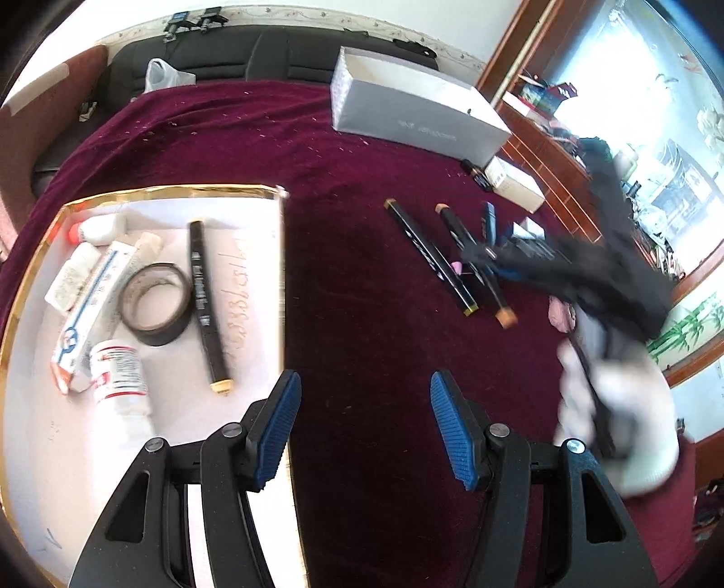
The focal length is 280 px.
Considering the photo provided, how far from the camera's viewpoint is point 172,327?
0.146 meters

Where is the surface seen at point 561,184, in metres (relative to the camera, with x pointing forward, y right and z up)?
(0.805, 0.773, 0.472)

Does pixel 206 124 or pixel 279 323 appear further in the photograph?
pixel 206 124

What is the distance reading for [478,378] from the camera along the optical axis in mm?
215

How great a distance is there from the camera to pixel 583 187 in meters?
0.711

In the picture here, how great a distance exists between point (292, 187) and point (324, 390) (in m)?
0.206

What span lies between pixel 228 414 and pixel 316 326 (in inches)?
3.41

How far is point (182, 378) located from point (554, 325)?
1.221 feet

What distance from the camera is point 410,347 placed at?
211mm

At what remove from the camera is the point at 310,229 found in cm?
24.1

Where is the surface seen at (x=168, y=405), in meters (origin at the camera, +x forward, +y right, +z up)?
(0.133, -0.122, -0.062)

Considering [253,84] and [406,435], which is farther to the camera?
[253,84]

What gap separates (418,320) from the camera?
22.6 centimetres

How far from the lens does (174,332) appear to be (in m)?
0.151

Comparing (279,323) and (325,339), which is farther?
(325,339)

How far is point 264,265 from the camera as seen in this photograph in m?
0.207

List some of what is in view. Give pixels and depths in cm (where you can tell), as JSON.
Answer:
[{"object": "tan cap", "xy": [221, 386], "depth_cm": 14.2}, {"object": "toothpaste tube", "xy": [91, 303]}, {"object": "tray", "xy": [159, 192], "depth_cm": 16.9}]

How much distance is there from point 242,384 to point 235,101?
46.5 cm
